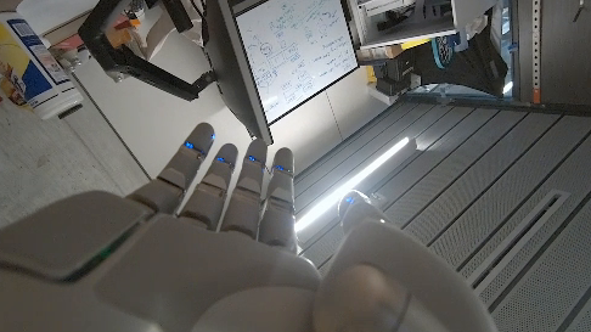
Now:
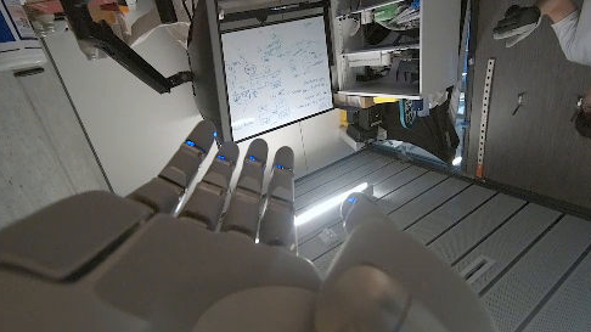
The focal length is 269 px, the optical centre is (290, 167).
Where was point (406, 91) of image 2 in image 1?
[438, 28]
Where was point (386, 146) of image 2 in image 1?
[422, 93]
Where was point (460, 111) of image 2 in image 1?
[505, 33]
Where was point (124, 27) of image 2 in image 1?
[140, 40]
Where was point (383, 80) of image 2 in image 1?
[409, 22]
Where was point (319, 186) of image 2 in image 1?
[357, 151]
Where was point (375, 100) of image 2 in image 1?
[402, 46]
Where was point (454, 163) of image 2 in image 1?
[504, 94]
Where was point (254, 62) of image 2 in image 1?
[269, 40]
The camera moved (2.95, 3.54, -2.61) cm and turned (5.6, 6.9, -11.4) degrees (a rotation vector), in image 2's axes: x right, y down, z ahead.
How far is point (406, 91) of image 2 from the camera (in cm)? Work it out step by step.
In image 1: (438, 28)
Lens distortion: small, but non-square pixels can throw off triangulation
Depth by eye ≈ 209.3 cm
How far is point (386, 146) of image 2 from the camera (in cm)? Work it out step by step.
In image 1: (422, 93)
Lens distortion: small, but non-square pixels can throw off triangulation
Depth by eye ≈ 304.7 cm
